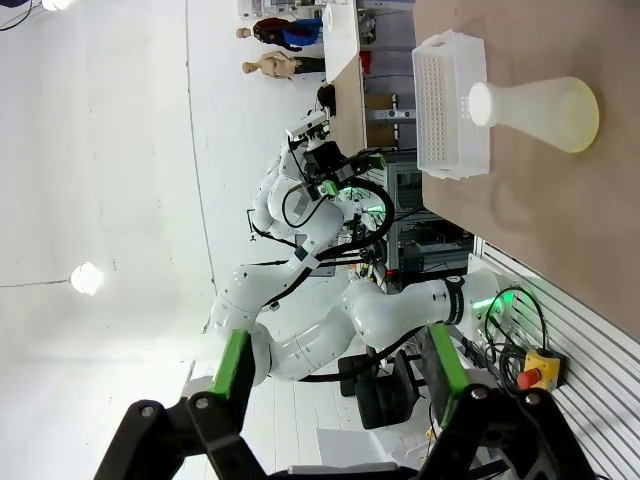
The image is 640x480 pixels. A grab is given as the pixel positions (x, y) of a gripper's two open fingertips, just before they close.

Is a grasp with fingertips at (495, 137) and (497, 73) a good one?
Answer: Yes

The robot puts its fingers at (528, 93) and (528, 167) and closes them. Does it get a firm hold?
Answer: No

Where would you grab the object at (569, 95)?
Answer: [[497, 72], [499, 139]]

